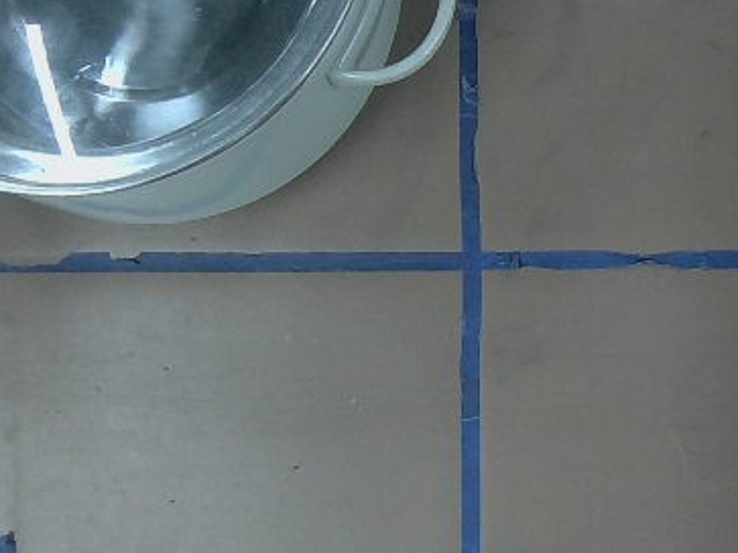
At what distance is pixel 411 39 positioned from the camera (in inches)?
19.81

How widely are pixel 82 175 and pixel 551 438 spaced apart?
26.9cm

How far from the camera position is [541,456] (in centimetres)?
49.9

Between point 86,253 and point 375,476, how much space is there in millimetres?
194

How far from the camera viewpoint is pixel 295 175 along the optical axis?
1.551 feet

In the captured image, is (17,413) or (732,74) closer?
(732,74)

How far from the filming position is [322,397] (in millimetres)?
510

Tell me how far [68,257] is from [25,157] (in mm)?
141

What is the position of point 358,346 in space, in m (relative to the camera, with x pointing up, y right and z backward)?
(-0.038, -0.005, -0.508)

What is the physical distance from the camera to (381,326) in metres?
0.507

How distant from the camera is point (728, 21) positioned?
492mm

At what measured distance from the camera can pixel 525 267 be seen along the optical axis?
50.1cm

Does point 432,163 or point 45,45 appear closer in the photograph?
point 45,45

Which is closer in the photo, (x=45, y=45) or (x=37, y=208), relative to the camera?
(x=45, y=45)

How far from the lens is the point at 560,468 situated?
0.498 m

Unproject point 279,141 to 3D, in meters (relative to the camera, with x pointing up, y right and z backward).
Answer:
(0.058, -0.038, -0.414)

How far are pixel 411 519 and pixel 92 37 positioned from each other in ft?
0.934
